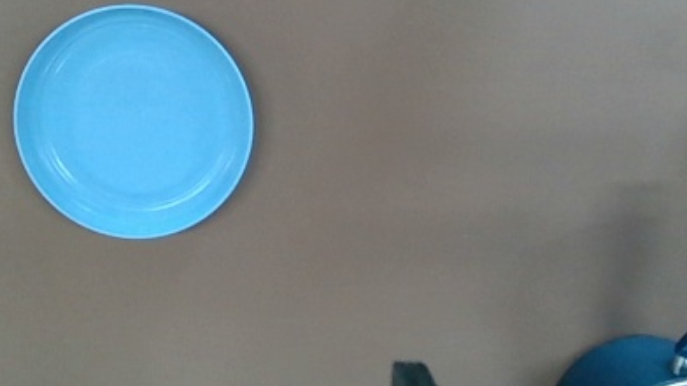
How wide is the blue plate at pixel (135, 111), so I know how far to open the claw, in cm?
20.3 cm

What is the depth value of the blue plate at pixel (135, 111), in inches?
23.0 in

